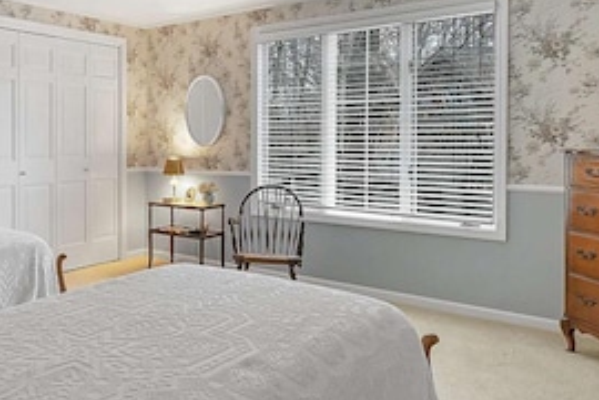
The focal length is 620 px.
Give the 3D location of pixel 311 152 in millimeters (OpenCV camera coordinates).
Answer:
(56, -418, 5384)

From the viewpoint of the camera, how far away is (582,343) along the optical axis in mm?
4376

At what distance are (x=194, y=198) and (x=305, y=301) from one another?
12.4 ft

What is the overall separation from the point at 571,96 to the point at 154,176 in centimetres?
376

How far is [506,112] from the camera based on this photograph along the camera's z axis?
4622mm

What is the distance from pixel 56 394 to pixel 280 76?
4.46 m

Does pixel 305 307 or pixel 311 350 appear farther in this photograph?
pixel 305 307

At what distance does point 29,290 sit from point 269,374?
7.45ft

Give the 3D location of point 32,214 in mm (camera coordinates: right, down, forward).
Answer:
(-2364, 138, 5107)

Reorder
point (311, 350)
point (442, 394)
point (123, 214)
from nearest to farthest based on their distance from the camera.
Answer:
point (311, 350), point (442, 394), point (123, 214)

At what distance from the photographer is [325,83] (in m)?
5.24

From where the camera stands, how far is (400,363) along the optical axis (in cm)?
196

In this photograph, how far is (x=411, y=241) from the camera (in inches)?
196

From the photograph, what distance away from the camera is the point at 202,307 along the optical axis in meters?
1.96

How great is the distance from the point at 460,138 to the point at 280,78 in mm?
1568

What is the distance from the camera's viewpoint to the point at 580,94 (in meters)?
4.42

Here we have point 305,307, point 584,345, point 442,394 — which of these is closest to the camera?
point 305,307

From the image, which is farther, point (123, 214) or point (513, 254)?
point (123, 214)

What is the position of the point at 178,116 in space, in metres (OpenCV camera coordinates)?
(-1.23, -0.83, 6.02)

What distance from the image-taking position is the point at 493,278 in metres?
4.75

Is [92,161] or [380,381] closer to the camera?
[380,381]

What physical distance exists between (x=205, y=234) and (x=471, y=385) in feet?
8.48

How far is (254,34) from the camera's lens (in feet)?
18.0
